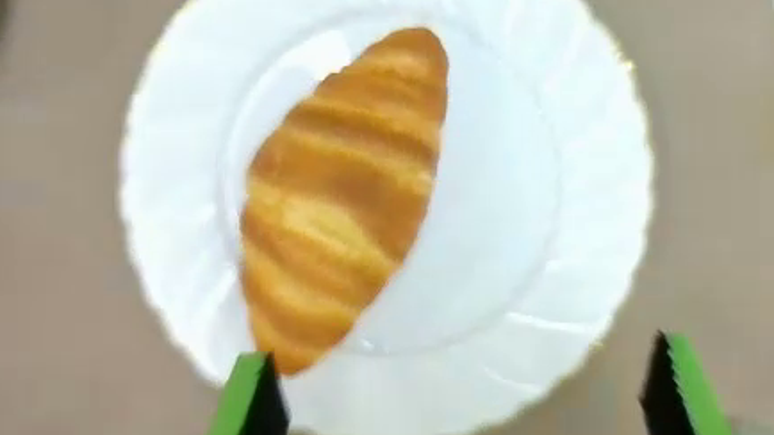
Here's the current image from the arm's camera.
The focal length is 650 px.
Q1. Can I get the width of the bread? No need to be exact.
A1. about 65 millimetres

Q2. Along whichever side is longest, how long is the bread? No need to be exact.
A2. about 126 millimetres

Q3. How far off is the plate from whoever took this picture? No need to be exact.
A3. about 272 millimetres

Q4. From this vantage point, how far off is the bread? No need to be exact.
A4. about 224 millimetres

